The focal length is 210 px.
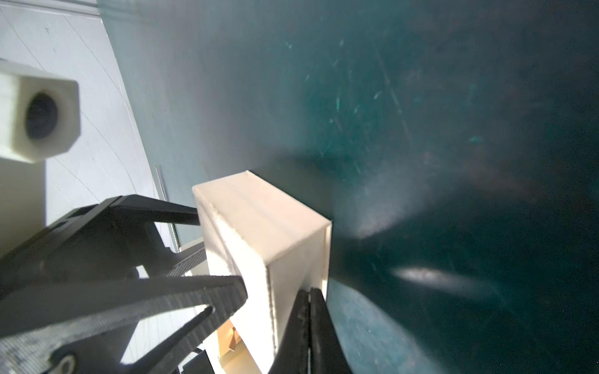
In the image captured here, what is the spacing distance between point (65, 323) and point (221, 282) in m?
0.05

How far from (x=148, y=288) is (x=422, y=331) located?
106 mm

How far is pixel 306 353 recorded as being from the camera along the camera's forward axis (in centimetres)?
6.5

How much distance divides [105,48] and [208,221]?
720 millimetres

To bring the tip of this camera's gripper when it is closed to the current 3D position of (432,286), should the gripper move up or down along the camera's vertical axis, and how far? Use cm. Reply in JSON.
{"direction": "up", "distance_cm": 2.0}

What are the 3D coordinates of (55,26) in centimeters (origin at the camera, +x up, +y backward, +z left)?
(34.4, -49.0, 57.5)

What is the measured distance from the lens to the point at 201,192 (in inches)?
4.54

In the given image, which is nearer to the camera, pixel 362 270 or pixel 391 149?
pixel 391 149

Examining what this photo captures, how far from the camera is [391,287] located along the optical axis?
8.0 centimetres

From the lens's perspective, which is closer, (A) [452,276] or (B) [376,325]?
(A) [452,276]

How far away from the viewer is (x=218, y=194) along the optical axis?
0.11 metres

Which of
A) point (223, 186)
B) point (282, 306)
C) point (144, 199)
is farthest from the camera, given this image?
point (144, 199)

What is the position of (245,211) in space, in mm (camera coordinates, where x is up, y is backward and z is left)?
(-12, -100, 26)

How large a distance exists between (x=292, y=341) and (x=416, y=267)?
1.85 inches

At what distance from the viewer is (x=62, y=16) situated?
0.49 meters

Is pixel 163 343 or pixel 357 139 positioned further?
pixel 163 343

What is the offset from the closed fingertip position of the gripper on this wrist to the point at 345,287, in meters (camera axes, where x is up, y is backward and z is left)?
(0.006, -0.003, -0.021)

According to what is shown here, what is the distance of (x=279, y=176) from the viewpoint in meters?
0.12

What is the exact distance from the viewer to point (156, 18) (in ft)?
0.68

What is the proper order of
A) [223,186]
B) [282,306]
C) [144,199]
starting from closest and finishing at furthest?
[282,306], [223,186], [144,199]

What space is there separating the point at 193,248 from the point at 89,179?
1.976 ft

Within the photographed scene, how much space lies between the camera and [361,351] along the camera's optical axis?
101mm

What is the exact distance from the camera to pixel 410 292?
74mm

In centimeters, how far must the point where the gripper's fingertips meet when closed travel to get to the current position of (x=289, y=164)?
6.2

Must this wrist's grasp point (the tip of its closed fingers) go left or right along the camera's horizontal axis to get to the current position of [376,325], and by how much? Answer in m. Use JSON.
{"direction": "right", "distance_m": 0.032}

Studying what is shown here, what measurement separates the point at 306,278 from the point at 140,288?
2.66 inches

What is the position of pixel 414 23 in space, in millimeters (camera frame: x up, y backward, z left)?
(40, -55, -30)
